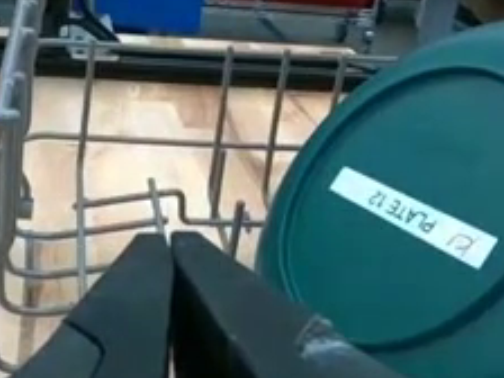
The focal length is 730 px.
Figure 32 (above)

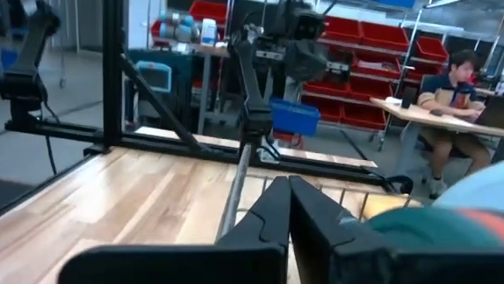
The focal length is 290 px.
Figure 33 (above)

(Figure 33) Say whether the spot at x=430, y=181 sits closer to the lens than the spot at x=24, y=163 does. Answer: no
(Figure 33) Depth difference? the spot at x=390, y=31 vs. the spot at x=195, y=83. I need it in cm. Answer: 54.2 cm
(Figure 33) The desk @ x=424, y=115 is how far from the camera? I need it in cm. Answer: 207.6 cm
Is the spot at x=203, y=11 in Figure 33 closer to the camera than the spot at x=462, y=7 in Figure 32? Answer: no
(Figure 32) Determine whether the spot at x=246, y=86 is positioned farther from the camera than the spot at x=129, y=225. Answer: yes
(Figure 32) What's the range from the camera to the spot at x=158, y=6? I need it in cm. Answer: 255.2 cm
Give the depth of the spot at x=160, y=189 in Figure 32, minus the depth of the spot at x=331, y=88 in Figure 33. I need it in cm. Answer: -290.5 cm
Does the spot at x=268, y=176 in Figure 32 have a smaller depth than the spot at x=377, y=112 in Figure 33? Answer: yes
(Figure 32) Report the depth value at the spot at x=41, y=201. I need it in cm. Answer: 48.9 cm
